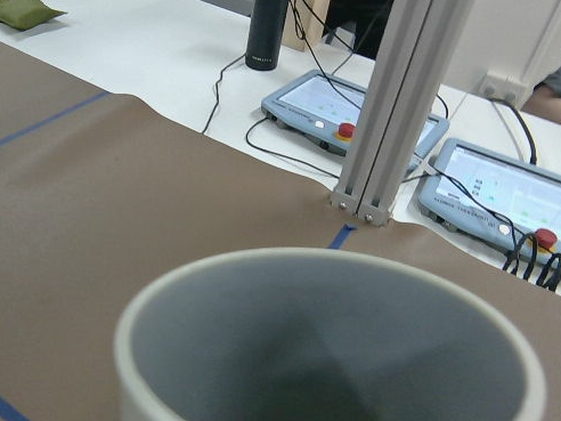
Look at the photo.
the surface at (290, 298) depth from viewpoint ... 14.5 cm
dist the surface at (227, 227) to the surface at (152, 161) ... 14.2 cm
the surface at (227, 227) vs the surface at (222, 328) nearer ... The surface at (222, 328)
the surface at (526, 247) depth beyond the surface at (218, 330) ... 60.0 cm
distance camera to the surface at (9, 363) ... 39.8 cm
